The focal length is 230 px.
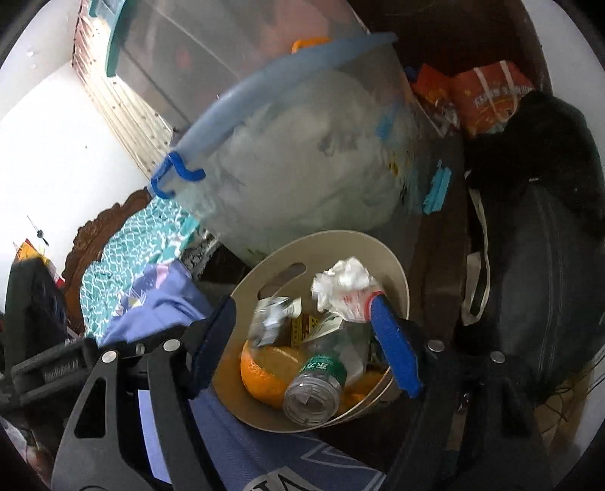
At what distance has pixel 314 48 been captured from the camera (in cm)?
15.2

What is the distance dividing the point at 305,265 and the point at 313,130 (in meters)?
0.17

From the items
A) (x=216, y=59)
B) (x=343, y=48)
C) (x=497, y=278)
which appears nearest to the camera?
(x=343, y=48)

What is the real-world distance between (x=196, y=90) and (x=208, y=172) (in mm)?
148

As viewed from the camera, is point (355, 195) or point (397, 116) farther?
point (397, 116)

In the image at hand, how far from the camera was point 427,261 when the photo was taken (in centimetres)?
40.0

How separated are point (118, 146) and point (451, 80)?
2775 mm

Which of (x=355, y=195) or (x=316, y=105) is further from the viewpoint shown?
(x=355, y=195)

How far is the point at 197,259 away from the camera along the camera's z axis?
0.53 m

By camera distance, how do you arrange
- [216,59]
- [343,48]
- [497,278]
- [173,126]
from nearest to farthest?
[343,48], [216,59], [497,278], [173,126]

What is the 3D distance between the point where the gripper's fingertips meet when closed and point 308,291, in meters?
0.18

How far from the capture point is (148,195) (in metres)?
2.01

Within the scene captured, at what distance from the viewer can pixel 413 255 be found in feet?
1.38

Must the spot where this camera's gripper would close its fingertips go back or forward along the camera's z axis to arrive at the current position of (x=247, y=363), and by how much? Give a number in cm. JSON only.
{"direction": "forward", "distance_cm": 7.5}

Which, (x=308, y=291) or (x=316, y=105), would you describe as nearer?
(x=316, y=105)

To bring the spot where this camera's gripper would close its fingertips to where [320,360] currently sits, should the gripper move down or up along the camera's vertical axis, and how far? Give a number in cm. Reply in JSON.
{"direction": "down", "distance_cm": 6.0}

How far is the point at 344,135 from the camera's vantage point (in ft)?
0.71

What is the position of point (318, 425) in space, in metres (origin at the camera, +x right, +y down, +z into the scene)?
(0.011, 0.128, 0.128)

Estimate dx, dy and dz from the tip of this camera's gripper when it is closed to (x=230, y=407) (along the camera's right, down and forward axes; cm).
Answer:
(-6.2, 10.3, 2.6)

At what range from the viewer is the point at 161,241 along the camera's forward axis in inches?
30.47

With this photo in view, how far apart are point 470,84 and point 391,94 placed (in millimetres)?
487

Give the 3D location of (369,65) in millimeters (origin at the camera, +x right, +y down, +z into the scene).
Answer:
(98, -261, 259)

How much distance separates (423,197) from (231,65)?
44.8 centimetres

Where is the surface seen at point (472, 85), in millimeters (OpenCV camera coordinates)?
(542, -506, 463)

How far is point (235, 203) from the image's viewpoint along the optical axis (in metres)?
0.32

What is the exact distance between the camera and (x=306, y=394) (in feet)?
0.48

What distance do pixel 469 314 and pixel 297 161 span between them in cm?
36.3
